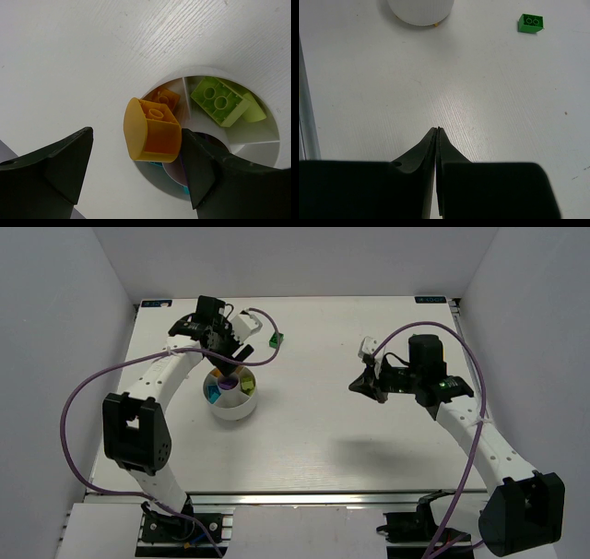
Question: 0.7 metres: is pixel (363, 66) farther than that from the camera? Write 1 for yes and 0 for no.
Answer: 0

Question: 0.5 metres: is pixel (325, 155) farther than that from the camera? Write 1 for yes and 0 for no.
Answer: 0

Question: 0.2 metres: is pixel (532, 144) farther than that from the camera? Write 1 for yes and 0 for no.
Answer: 1

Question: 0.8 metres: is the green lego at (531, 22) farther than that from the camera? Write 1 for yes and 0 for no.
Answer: 0

